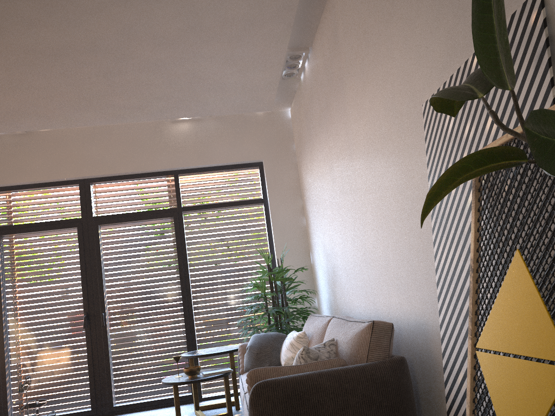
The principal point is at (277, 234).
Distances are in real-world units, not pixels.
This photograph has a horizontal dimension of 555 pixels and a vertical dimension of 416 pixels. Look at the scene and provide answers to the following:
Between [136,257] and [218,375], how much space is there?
2.11m

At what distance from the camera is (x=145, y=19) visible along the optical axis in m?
3.80

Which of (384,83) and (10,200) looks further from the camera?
(10,200)

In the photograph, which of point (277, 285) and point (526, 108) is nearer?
point (526, 108)

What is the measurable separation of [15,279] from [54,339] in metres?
0.88

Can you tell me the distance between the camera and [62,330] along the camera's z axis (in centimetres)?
584

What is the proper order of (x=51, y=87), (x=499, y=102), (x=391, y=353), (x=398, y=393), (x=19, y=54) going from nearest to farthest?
1. (x=499, y=102)
2. (x=398, y=393)
3. (x=391, y=353)
4. (x=19, y=54)
5. (x=51, y=87)

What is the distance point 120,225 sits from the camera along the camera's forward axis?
240 inches

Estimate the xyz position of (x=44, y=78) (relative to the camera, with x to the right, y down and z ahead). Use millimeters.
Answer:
(-2181, -1459, 4497)

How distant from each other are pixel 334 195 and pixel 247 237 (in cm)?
196

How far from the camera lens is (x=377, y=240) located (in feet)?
11.5

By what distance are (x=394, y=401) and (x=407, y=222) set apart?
1.04 meters

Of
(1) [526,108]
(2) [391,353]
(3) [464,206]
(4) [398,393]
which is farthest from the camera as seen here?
(2) [391,353]

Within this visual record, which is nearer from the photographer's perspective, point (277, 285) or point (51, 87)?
point (51, 87)

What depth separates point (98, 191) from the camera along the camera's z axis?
6126 millimetres

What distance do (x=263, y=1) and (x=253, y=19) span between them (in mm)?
249

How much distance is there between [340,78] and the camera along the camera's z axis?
155 inches

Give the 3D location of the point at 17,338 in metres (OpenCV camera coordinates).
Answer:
(-3.13, 1.25, 5.77)

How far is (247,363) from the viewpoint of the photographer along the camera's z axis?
4338 mm

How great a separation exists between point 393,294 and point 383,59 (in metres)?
1.55

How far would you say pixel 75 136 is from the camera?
602 centimetres

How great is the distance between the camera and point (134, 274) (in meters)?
6.03

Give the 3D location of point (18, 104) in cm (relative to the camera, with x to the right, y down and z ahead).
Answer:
(-266, -134, 493)
